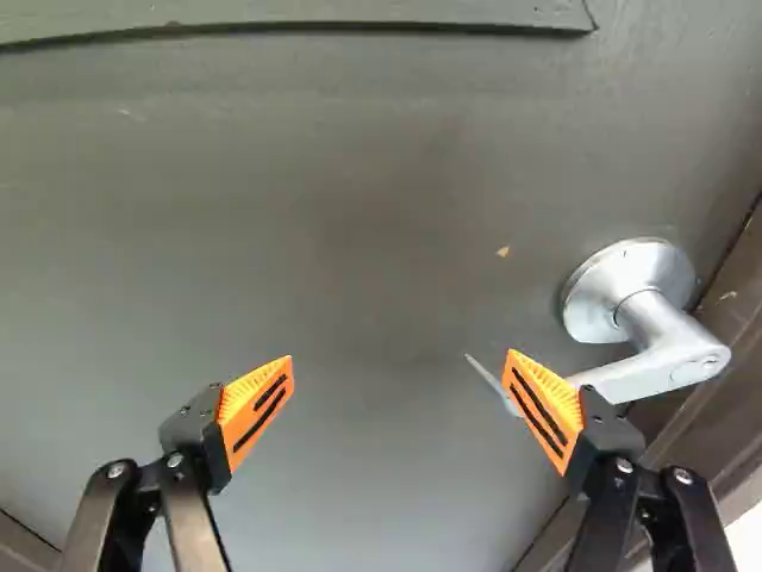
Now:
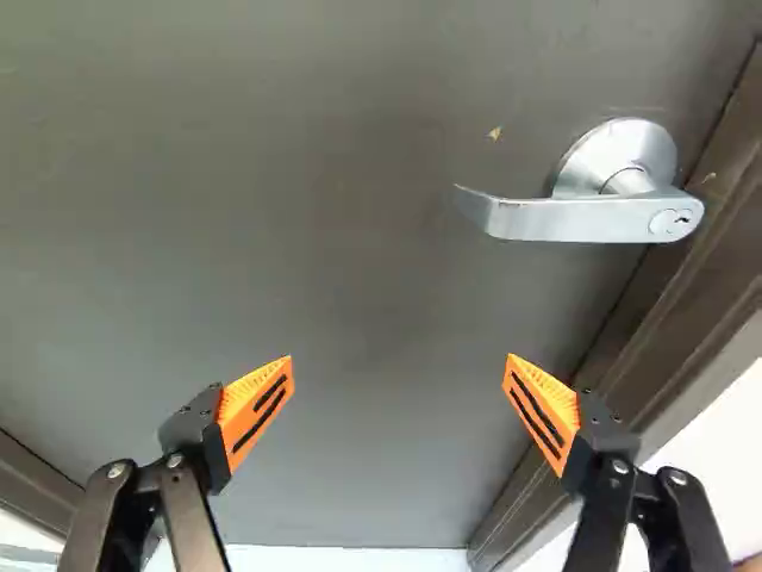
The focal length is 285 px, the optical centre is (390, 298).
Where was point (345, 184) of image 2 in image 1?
[345, 293]
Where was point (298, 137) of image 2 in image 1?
[296, 252]
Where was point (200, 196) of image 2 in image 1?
[193, 301]
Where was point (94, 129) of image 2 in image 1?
[84, 239]
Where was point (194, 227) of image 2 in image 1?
[186, 329]
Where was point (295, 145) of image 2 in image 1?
[293, 259]
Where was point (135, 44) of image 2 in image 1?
[126, 165]
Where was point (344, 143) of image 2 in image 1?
[344, 258]
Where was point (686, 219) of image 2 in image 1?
[712, 362]
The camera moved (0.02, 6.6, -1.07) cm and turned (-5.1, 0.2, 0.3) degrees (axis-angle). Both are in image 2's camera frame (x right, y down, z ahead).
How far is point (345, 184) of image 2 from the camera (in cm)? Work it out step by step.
In image 1: (345, 293)
Lens distortion: small
Corrected for the turn = (345, 293) rotated by (5.1, -0.2, -0.3) degrees = (344, 268)
Disparity in y = 268 - 184 = 84 px
Pixels from centre = 268 - 298 = -30 px
Depth = (focal length · move down - pixels from centre · move ahead) / disparity = (285 · 6.6 - (-30) · (-1.07)) / 84 = (1881 - 32.1) / 84 = 1848.9 / 84 = 22.0 cm
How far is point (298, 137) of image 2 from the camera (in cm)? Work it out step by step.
In image 1: (296, 252)
Lens distortion: small
Corrected for the turn = (296, 252) rotated by (5.1, -0.2, -0.3) degrees = (293, 226)
Disparity in y = 226 - 137 = 89 px
Pixels from centre = 226 - 298 = -72 px
Depth = (focal length · move down - pixels from centre · move ahead) / disparity = (285 · 6.6 - (-72) · (-1.07)) / 89 = (1881 - 77.04) / 89 = 1803.96 / 89 = 20.3 cm
